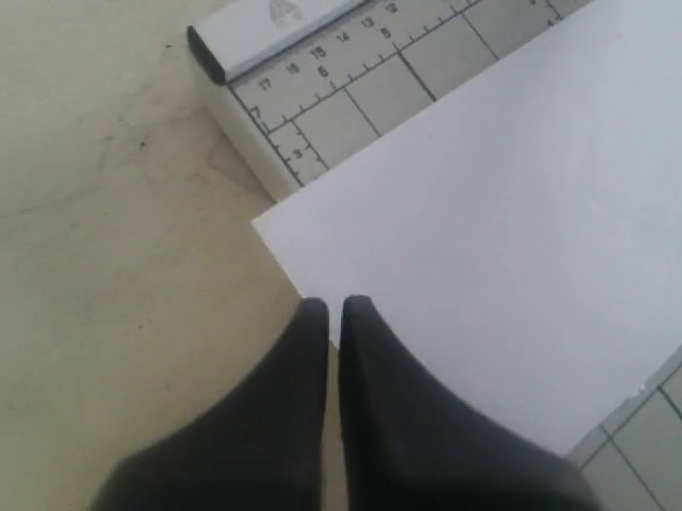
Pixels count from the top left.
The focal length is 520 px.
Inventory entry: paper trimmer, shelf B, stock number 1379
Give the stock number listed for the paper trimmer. Stock number 1379
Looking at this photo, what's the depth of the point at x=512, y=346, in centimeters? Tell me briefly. About 15.7 cm from the camera.
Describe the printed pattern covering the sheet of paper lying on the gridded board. The sheet of paper has no visible printed pattern; it is plain.
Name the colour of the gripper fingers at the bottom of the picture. The gripper fingers are black.
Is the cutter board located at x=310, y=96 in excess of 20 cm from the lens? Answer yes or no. No.
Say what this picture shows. A blank white sheet of paper lies across a white board with grid lines and ruler markings on a beige surface, with two dark gripper fingers pointing at the sheet's edge.
